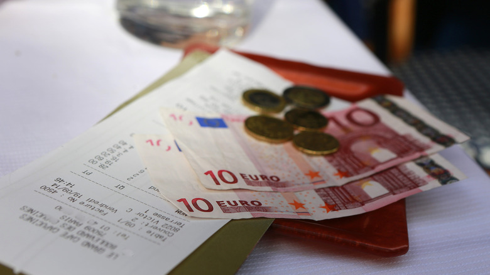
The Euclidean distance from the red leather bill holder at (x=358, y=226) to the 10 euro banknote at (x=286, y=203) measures 28mm.
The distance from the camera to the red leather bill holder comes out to 252mm.
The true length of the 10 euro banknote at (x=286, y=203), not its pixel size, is 120mm.
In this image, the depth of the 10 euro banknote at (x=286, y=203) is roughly 257mm.
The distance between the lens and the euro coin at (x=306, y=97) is 330mm.
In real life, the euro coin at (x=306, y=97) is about 23mm long.
